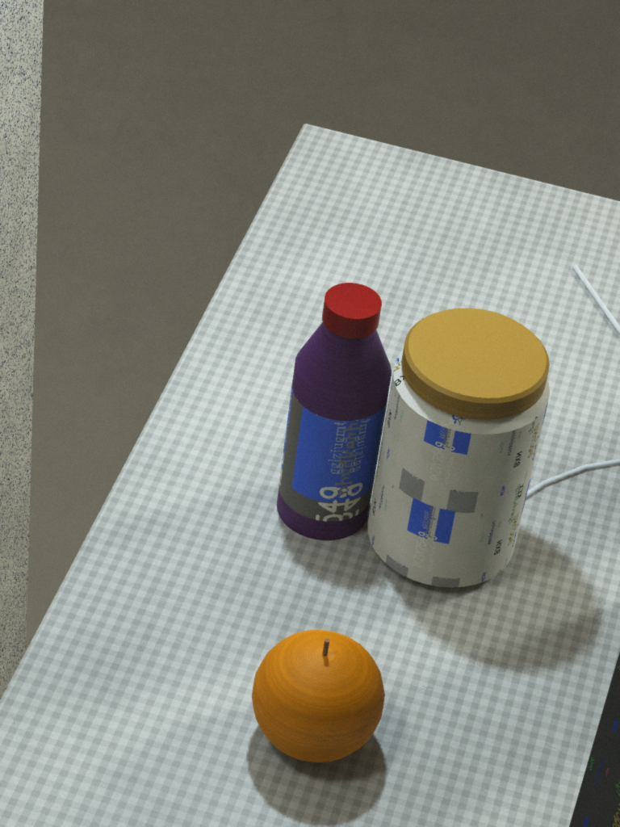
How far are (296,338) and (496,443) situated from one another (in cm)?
25.3

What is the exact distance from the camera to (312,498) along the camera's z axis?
1.21m

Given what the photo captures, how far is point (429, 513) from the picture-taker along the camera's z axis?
1.17m

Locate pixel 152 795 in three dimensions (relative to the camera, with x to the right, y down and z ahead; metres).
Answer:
(-0.077, 0.187, 1.083)

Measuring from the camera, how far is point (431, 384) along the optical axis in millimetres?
1124

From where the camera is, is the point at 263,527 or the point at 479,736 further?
the point at 263,527

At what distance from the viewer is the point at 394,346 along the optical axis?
1362mm

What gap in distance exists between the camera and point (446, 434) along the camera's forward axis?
1.13 metres

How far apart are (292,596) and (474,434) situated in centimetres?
14.3

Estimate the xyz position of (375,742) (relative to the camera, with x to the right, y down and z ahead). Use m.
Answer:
(0.033, 0.167, 1.123)

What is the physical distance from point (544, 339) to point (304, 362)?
0.861 feet

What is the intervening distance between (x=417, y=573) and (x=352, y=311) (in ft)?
0.51

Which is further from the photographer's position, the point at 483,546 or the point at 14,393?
the point at 14,393

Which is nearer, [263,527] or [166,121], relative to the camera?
[263,527]

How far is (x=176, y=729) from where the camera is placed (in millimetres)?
1116

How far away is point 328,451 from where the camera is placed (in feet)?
3.88

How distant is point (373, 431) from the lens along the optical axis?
1186mm
